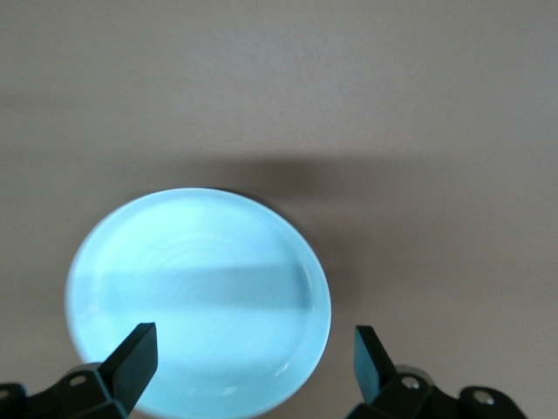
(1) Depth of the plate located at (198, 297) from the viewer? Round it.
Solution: 10 in
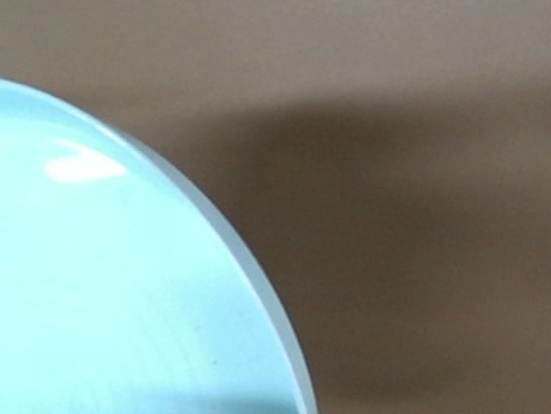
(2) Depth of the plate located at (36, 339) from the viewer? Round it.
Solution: 8 in
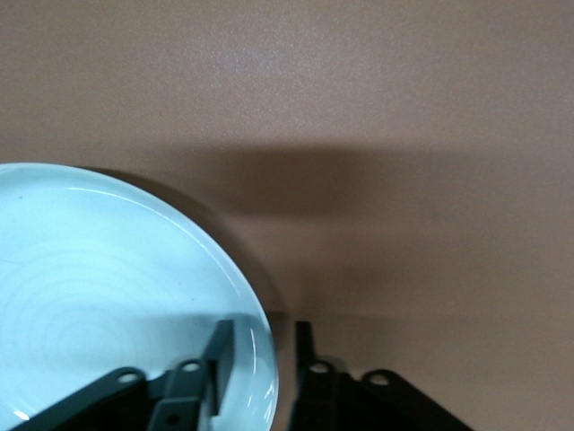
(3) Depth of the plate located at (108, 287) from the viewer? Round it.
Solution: 6 in
